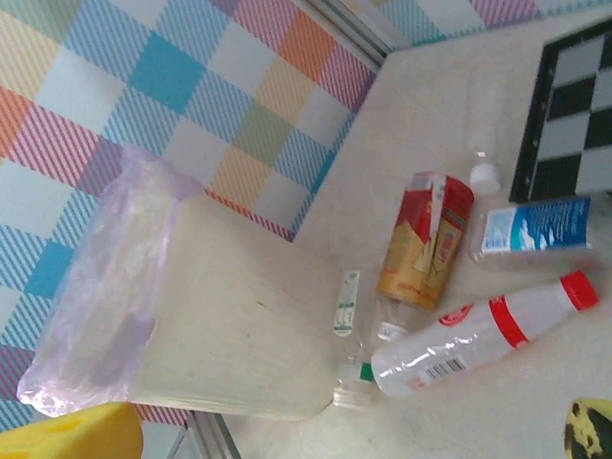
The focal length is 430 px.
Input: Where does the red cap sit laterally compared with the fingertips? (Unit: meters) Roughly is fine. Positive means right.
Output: +0.18
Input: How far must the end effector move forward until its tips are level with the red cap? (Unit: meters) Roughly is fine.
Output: 0.22
